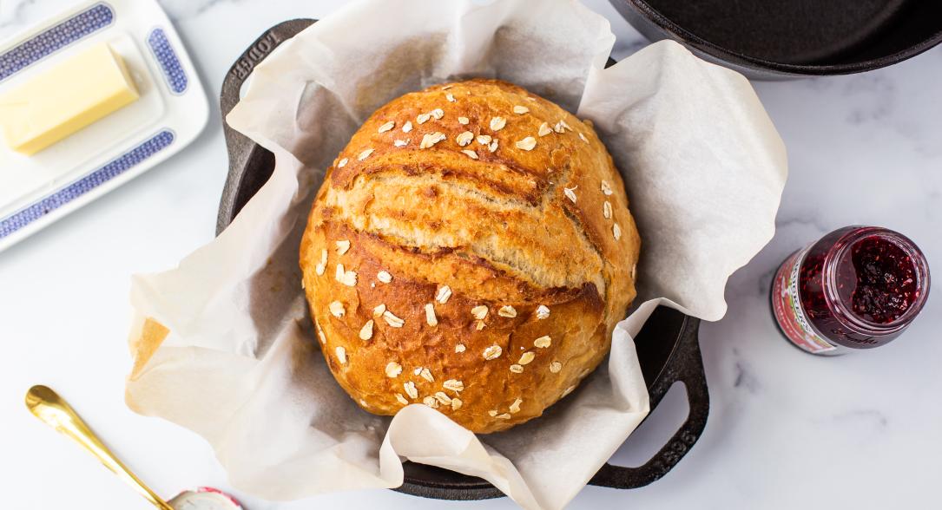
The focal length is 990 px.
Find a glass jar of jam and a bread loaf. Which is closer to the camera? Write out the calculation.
Glass jar of jam: pixel (851, 290), depth ≈ 58.8 cm
Bread loaf: pixel (470, 254), depth ≈ 52.1 cm
Compare the depths: 52.1 < 58.8
Closer to the camera: bread loaf
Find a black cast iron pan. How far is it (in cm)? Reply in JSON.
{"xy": [653, 343], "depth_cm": 58.7}
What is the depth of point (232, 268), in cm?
55.5
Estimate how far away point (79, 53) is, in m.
0.662
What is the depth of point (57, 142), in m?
0.668
